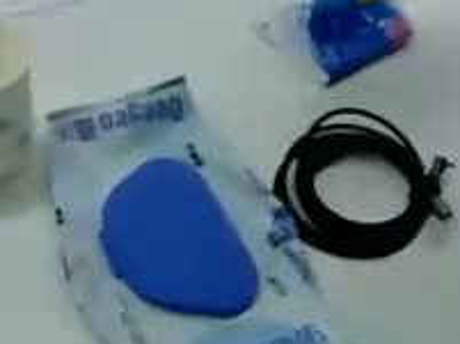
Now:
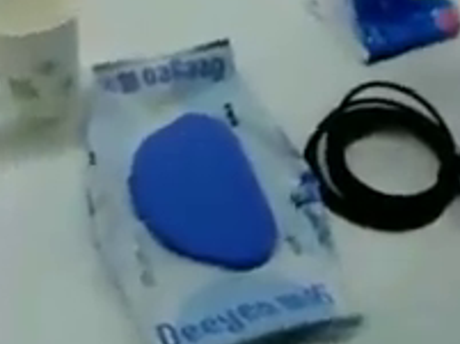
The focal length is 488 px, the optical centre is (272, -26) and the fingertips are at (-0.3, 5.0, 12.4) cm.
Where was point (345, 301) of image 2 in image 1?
[338, 337]
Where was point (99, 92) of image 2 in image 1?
[56, 143]
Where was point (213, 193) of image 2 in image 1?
[188, 241]
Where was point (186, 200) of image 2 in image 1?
[161, 251]
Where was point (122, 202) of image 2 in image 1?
[97, 261]
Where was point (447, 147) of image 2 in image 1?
[416, 169]
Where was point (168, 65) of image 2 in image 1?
[124, 109]
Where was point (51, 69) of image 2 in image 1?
[6, 127]
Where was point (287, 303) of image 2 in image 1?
out of view
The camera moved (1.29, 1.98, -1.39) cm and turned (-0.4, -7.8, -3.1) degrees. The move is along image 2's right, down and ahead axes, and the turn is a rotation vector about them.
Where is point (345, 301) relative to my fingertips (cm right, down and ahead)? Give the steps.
In image 1: (338, 337)
Lens distortion: too large to triangulate
Depth ≈ 21.4 cm
Right of the camera ≈ 3.9 cm
Down from the camera ≈ 17.2 cm
Offset = (right, down, depth) − fingertips = (3.9, 17.2, 21.4) − (-0.3, 5.0, 12.4) = (4.2, 12.2, 9.0) cm
Would the fingertips close on that exact spot? no
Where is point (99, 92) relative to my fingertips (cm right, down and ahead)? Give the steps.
In image 1: (56, 143)
Lens distortion: too large to triangulate
Depth ≈ 32.1 cm
Right of the camera ≈ -12.1 cm
Down from the camera ≈ 8.3 cm
Offset = (right, down, depth) − fingertips = (-12.1, 8.3, 32.1) − (-0.3, 5.0, 12.4) = (-11.8, 3.3, 19.7) cm
Would the fingertips close on that exact spot? no
